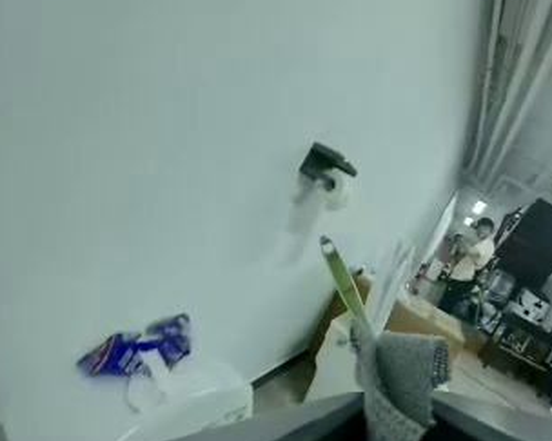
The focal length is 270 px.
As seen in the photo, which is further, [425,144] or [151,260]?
[425,144]

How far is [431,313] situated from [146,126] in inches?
67.96

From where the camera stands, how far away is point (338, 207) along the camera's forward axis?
0.89 m

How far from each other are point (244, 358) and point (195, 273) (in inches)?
23.20

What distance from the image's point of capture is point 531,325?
231.5cm

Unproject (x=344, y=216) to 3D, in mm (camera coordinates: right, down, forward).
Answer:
(308, -21, 1261)

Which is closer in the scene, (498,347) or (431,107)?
(431,107)

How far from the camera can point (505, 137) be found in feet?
7.29

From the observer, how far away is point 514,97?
1637 millimetres

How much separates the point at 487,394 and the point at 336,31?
3.20 meters

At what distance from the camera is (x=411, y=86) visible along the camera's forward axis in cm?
111.8

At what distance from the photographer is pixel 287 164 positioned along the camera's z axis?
80.8cm

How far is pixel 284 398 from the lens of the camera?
4.255ft

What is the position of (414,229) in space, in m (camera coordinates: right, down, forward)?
(1.564, 0.076, 2.880)

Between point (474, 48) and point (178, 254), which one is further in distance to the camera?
point (474, 48)

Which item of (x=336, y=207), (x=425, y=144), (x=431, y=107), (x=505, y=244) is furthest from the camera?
(x=505, y=244)

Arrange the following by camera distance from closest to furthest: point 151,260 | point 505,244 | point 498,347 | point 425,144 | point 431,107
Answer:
point 151,260, point 431,107, point 425,144, point 498,347, point 505,244

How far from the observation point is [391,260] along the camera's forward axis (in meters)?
1.23

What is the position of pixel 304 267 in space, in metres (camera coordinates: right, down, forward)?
(0.115, 0.203, 1.192)

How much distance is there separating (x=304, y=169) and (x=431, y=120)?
121.1 centimetres

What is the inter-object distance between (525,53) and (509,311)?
3.54 metres

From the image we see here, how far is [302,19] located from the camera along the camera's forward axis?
1.905ft

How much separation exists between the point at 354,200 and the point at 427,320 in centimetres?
81.1
